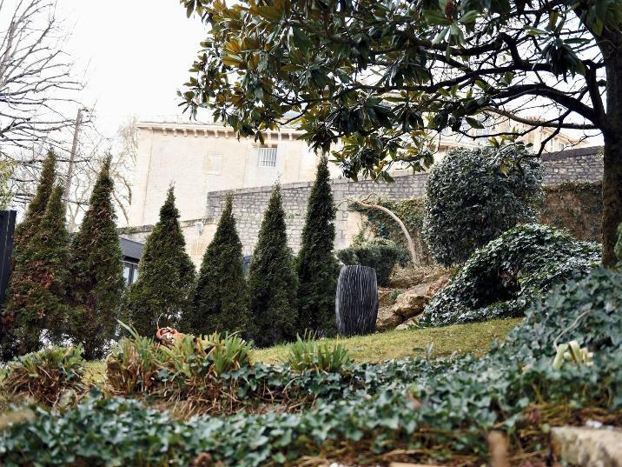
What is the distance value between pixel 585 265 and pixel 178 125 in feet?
80.1

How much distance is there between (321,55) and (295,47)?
639 mm

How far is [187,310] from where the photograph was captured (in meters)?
8.98

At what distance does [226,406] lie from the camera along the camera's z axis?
4.17 meters

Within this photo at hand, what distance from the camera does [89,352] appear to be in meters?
7.97

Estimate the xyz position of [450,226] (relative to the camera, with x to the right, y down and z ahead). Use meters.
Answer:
(2.44, -0.12, 10.88)

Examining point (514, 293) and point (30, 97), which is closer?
point (514, 293)

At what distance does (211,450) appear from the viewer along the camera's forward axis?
106 inches

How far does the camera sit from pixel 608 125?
539 centimetres

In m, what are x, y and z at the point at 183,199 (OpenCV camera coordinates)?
(-5.94, -1.58, 29.05)

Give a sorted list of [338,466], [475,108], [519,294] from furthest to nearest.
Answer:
[519,294], [475,108], [338,466]

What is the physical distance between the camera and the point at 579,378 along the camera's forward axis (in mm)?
2634

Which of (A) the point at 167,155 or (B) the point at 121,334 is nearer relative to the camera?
(B) the point at 121,334

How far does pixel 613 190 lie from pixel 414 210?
10338mm

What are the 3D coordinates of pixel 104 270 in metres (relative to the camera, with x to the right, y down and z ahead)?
(-2.71, 0.49, 8.18)

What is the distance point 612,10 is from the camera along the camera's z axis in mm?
3345

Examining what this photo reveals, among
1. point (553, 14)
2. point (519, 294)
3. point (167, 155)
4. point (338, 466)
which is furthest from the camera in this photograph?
point (167, 155)

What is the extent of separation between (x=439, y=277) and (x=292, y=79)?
336 inches

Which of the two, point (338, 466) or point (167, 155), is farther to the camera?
point (167, 155)

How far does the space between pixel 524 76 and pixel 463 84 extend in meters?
1.93

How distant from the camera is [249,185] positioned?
28461 millimetres

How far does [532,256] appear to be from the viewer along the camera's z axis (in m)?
8.00

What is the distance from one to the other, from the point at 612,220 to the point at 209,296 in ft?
18.5
